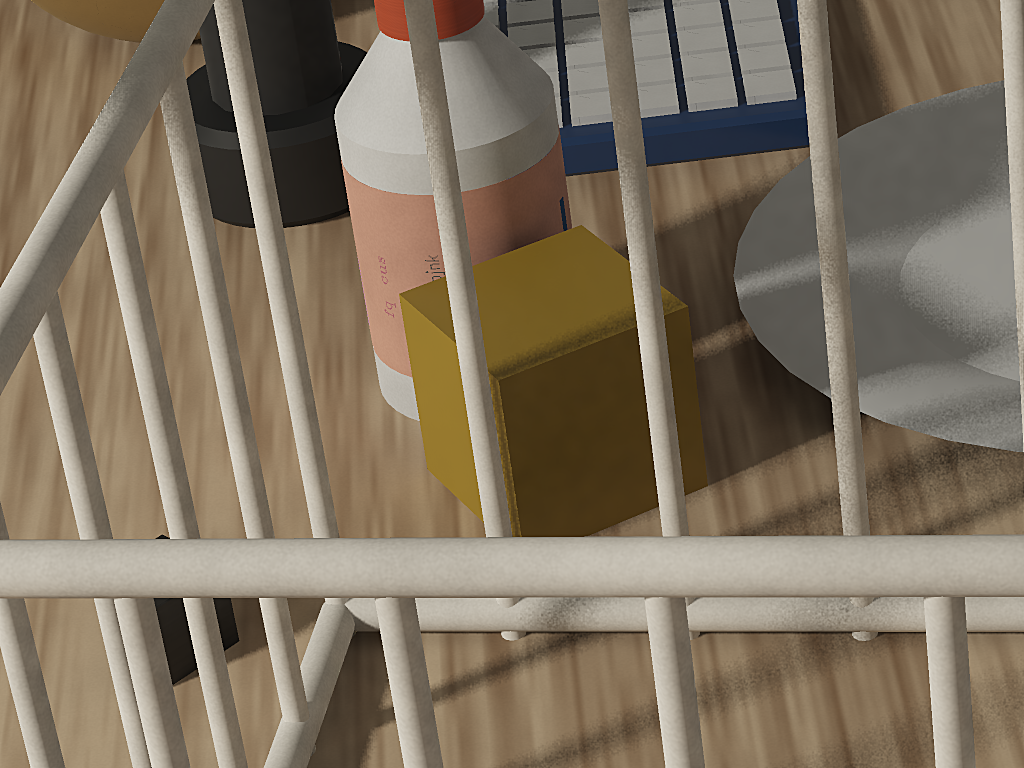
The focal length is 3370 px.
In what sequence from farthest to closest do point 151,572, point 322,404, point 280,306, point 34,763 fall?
point 322,404 → point 280,306 → point 34,763 → point 151,572

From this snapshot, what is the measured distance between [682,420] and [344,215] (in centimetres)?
21.1

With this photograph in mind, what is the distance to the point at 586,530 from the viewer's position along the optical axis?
916 mm

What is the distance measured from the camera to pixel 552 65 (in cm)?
112.5

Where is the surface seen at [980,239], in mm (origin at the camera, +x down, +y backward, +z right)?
(-44, -1018, 141)

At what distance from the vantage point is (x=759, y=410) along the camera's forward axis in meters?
0.960

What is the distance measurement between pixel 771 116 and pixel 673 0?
0.090 m

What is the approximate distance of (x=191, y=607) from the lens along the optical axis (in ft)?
2.507

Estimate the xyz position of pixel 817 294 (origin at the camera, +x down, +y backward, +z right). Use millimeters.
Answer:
(-26, -989, 90)

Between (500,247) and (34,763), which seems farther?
(500,247)

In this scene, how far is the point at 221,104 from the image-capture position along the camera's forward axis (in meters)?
1.087

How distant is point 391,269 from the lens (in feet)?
3.123

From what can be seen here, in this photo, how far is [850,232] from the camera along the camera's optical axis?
1.019m

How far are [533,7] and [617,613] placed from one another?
1.154 feet

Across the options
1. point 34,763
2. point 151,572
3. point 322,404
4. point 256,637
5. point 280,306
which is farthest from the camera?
point 322,404

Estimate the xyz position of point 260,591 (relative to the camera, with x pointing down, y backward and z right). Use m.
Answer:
(0.035, -0.565, -0.042)

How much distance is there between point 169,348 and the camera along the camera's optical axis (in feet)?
3.382

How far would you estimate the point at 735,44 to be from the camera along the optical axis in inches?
44.42

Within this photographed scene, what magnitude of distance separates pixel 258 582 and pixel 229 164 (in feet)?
1.716

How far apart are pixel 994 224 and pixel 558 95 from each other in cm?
16.2

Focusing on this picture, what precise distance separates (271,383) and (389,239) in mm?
81

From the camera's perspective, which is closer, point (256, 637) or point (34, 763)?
point (34, 763)
